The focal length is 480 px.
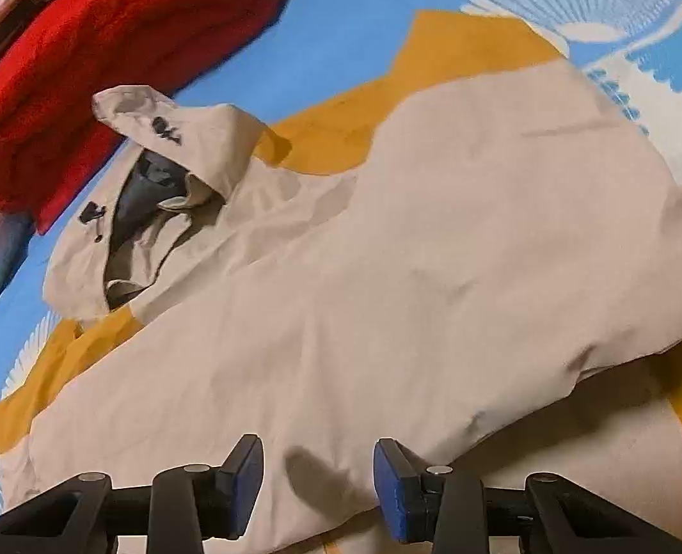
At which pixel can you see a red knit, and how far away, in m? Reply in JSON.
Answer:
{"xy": [119, 54], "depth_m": 0.575}

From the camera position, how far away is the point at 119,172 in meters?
0.43

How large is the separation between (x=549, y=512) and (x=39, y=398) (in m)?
0.43

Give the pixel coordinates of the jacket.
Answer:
[388, 265]

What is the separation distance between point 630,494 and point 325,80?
42.8cm

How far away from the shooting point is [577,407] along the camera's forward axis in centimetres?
18.2

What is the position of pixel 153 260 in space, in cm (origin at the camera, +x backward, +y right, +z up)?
(-40.7, -16.6, 1.8)

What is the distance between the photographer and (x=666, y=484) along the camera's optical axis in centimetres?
14.5

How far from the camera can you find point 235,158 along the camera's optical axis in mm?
352

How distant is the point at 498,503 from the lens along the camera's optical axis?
0.276ft

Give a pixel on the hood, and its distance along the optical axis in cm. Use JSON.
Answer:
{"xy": [170, 176], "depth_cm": 39.2}

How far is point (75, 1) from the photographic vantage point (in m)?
0.52

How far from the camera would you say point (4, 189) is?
645 millimetres

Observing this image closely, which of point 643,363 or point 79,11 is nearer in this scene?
point 643,363

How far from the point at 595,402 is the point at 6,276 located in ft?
3.05

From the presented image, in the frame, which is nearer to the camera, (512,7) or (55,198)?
(512,7)

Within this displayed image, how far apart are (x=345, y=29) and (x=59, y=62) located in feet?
1.29

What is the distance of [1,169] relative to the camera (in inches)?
24.16

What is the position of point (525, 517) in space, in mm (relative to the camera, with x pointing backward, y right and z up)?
(-79, 36, -45)

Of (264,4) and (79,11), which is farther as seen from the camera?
(264,4)
